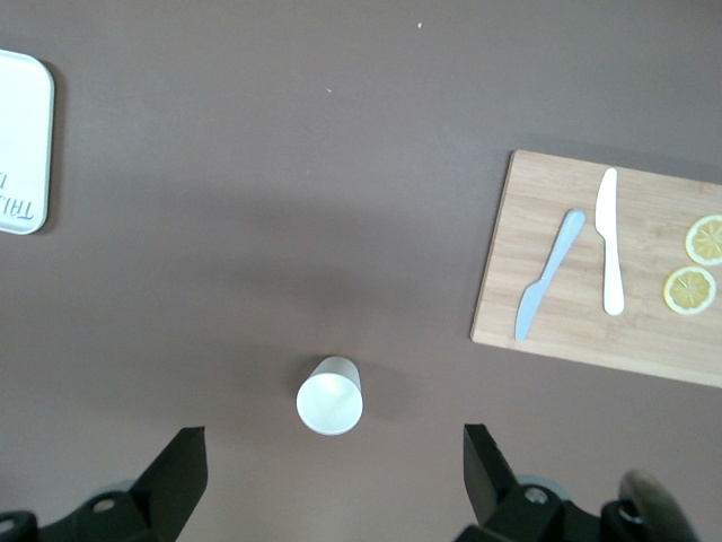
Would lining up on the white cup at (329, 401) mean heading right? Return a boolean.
false
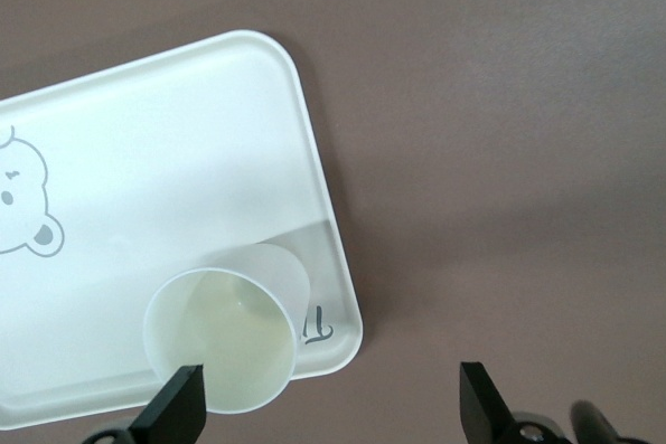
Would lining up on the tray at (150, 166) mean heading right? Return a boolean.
false
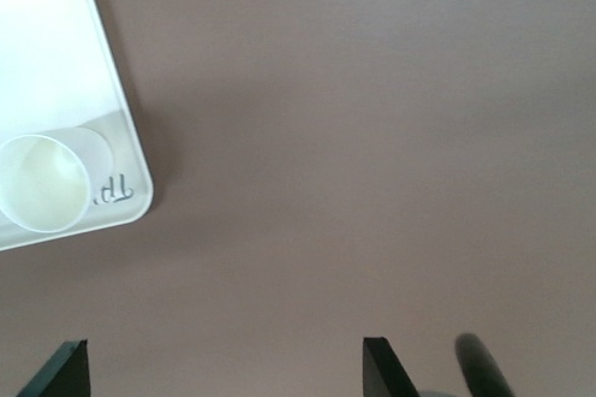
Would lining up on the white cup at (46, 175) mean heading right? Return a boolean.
false
